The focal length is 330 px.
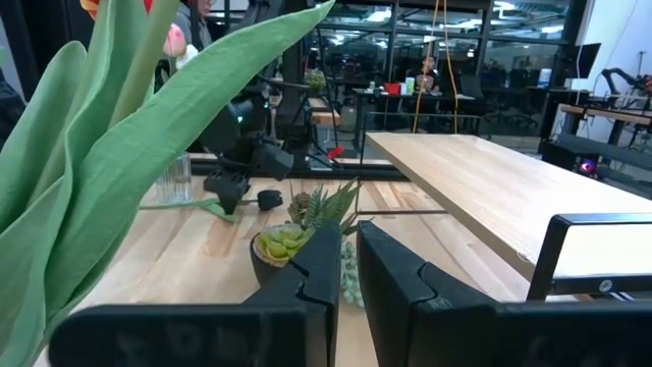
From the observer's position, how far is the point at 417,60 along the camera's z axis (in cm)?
385.0

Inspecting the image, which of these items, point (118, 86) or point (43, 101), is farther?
point (43, 101)

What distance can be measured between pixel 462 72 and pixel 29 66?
13.931 feet

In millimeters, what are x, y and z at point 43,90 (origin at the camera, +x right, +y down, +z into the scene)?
(-86, -28, 101)

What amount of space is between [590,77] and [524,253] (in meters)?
4.18

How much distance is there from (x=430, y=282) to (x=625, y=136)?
430.9 cm

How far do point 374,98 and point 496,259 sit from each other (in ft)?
10.47

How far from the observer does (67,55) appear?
108 millimetres

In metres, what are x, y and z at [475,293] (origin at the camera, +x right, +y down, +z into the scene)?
(0.029, 0.021, 0.062)

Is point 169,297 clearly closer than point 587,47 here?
Yes

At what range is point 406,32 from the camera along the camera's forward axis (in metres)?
3.80

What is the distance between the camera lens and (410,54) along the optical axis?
3.84 metres

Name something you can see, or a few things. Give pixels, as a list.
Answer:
- clear glass (173, 179)

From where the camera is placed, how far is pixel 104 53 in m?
0.08

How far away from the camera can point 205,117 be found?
7.5cm

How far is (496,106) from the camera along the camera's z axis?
374.7cm

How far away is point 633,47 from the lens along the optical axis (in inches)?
124.94

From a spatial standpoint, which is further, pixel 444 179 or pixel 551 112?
pixel 551 112
